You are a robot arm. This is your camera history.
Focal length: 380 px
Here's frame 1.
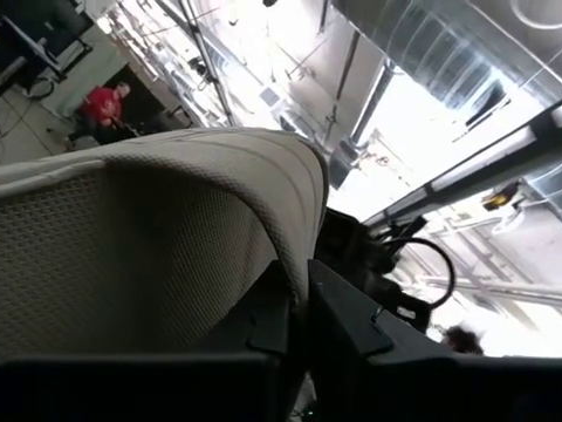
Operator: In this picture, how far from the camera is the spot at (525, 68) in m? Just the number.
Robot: 1.86
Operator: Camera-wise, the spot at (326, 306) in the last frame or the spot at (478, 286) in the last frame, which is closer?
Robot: spot at (326, 306) in the last frame
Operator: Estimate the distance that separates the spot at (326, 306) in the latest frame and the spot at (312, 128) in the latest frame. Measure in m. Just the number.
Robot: 5.16
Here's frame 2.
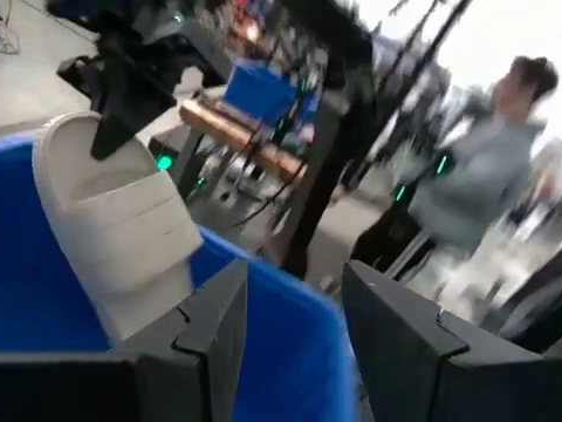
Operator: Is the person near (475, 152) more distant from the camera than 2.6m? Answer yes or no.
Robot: no
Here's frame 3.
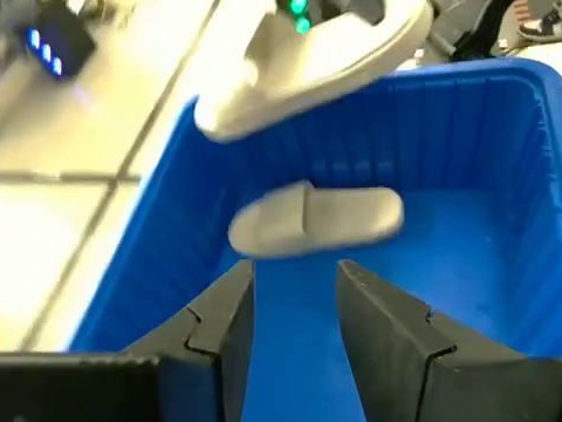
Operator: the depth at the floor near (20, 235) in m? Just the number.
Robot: 2.07
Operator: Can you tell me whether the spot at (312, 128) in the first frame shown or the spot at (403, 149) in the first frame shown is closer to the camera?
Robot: spot at (403, 149) in the first frame shown
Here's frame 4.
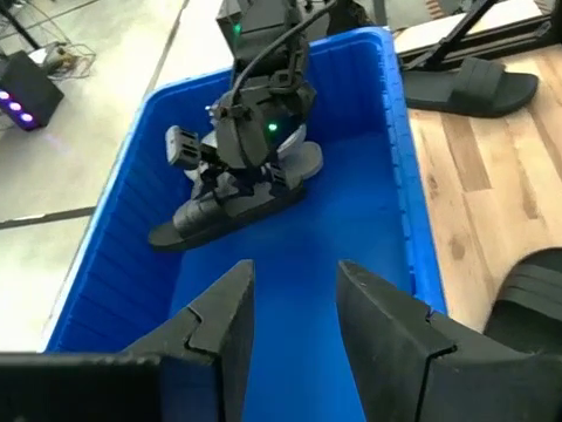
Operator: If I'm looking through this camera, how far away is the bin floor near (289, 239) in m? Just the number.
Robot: 0.65
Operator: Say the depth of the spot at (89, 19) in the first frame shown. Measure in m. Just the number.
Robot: 4.32
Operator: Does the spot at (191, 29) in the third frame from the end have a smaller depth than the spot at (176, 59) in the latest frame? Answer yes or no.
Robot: yes
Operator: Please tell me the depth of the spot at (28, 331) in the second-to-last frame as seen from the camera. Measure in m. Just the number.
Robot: 1.67
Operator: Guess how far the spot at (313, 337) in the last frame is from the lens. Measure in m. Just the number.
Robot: 0.54
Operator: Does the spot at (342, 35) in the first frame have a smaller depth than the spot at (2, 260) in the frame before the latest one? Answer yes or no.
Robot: no
